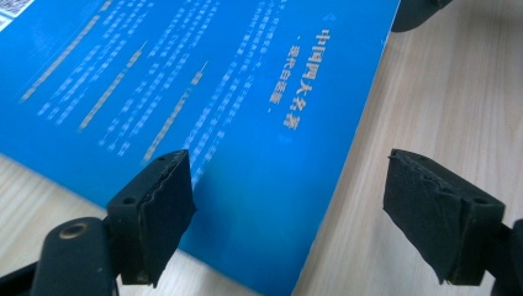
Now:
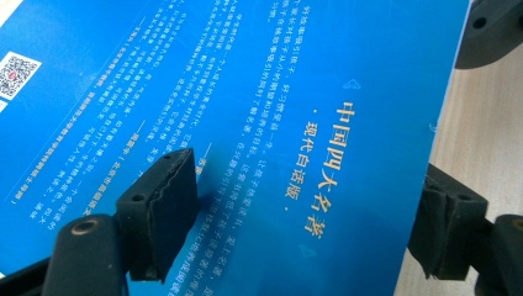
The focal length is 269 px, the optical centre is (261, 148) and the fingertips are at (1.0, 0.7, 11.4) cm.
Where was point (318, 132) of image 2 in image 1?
[300, 53]
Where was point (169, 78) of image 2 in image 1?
[170, 7]
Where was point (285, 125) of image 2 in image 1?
[272, 48]
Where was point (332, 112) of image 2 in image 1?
[312, 38]
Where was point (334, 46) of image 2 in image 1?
out of view
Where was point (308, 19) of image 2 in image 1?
out of view
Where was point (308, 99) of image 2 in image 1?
[294, 28]
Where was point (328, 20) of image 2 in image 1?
out of view
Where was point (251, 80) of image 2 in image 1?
[245, 14]
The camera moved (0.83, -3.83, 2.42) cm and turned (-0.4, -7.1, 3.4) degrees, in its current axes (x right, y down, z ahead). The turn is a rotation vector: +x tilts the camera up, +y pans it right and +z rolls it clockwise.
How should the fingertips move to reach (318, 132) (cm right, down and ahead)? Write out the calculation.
Match in image 1: (300, 53)
Lens distortion: small
With the camera's turn undone = (300, 53) rotated by (0.4, 7.1, -3.4) degrees = (329, 45)
Shift in y = 45 - 132 = -87 px
Pixels from centre = 45 - 148 = -103 px
Depth = (focal length * move down - pixels from centre * move ahead) / shift = (269 * (-3.83) - (-103) * 2.42) / (-87) = (-1030.27 - (-249.26)) / (-87) = -781.01 / (-87) = 9.0 cm
Right of the camera = (x - centre x) * depth / focal length = (318 - 261) * 9.0 / 269 = 1.9 cm
Down from the camera = (y - centre y) * depth / focal length = (132 - 148) * 9.0 / 269 = -0.5 cm
From the fingertips = (right, down, depth) - fingertips = (1.9, -0.5, 9.0) - (1.0, 0.7, 11.4) = (0.9, -1.2, -2.4) cm
Would closing now pinch that exact spot? no
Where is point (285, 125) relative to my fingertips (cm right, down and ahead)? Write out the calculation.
Match in image 1: (272, 48)
Lens distortion: small
With the camera's turn undone = (272, 48) rotated by (0.4, 7.1, -3.4) degrees = (300, 43)
Shift in y = 43 - 125 = -82 px
Pixels from centre = 43 - 148 = -105 px
Depth = (focal length * move down - pixels from centre * move ahead) / shift = (269 * (-3.83) - (-105) * 2.42) / (-82) = (-1030.27 - (-254.1)) / (-82) = -776.17 / (-82) = 9.5 cm
Right of the camera = (x - centre x) * depth / focal length = (285 - 261) * 9.5 / 269 = 0.8 cm
Down from the camera = (y - centre y) * depth / focal length = (125 - 148) * 9.5 / 269 = -0.8 cm
From the fingertips = (right, down, depth) - fingertips = (0.8, -0.8, 9.5) - (1.0, 0.7, 11.4) = (-0.2, -1.5, -1.9) cm
Would closing now pinch that exact spot? no
